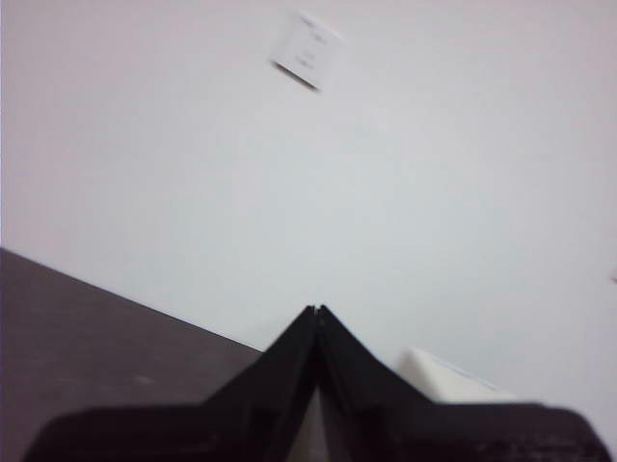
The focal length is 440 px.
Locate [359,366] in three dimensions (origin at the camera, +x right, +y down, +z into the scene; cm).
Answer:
(0.9, 2.8, 9.2)

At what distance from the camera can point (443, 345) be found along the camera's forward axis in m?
0.90

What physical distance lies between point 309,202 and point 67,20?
0.45 metres

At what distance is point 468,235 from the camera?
2.756 feet

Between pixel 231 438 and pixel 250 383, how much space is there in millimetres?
34

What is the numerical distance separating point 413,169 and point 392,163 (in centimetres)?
4.1

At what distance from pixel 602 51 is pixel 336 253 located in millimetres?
613

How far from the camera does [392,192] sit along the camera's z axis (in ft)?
2.60

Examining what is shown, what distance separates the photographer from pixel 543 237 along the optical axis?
0.87 m

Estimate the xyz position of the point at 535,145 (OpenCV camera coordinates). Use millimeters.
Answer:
(410, -161, 823)

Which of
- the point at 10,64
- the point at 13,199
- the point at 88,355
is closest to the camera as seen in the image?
the point at 88,355

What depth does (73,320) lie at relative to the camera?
0.63 meters

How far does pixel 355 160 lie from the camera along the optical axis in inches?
30.12

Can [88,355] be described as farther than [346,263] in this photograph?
No

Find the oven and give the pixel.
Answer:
(449, 376)

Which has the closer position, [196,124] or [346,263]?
[196,124]

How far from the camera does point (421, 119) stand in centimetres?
77.0

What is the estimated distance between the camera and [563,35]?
30.85 inches
